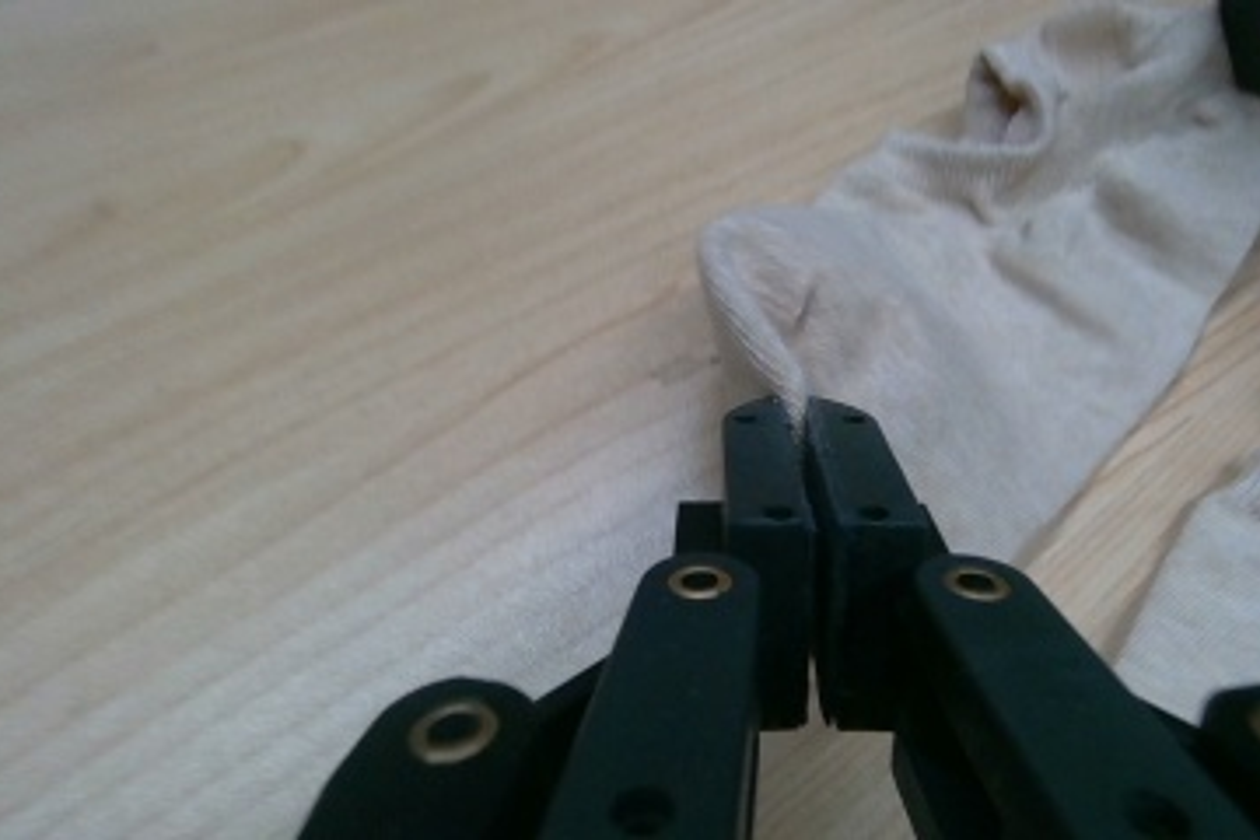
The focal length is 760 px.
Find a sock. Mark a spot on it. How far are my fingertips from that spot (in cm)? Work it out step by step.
Where the fingertips would meet: at (782, 471), depth ≈ 11.4 cm
Sock: at (981, 292), depth ≈ 15.6 cm
Ahead = object depth - fingertip depth = 15.6 - 11.4 = 4.2 cm
Right of the fingertips ≈ 4.5 cm
Down from the fingertips ≈ -3.4 cm
Total distance = sqrt(ahead^2 + right^2 + down^2) = sqrt(4.2^2 + 4.5^2 + (-3.4)^2) = 7.0 cm
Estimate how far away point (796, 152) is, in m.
0.188
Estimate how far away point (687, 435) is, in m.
0.140
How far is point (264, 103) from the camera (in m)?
0.194
